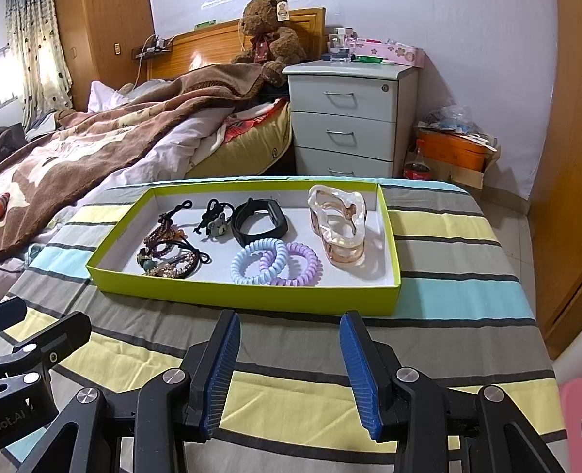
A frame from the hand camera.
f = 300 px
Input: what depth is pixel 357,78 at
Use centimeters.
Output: 82.7 cm
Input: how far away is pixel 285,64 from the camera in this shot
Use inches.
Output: 40.2 in
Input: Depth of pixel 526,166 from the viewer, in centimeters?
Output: 101.1 cm
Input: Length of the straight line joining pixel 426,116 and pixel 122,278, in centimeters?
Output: 129.0 cm
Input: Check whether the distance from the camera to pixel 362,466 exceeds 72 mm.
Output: yes
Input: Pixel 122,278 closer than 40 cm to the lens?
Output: yes
